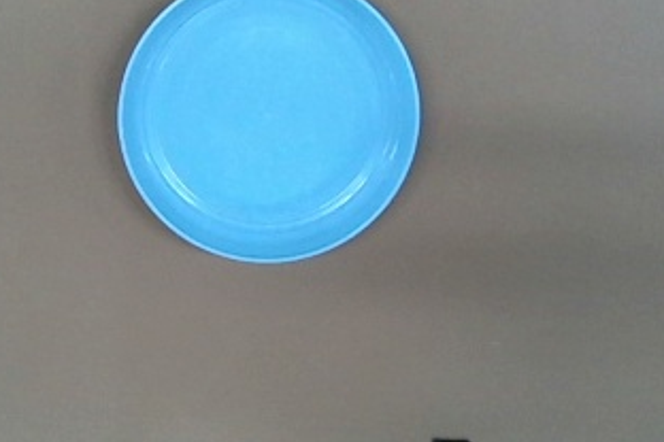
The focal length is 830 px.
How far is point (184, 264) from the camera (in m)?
0.588
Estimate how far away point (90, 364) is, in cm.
60.7
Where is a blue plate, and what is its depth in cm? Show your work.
Location: (271, 94)
Edge pixels: (120, 115), (418, 115)
Size in pixels = 418 - 120 = 298 px
Physical size ≈ 19.7 cm
Distance = focal length × physical size / size in pixels = 830 × 19.7 / 298 = 54.9 cm
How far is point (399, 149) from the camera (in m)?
0.552
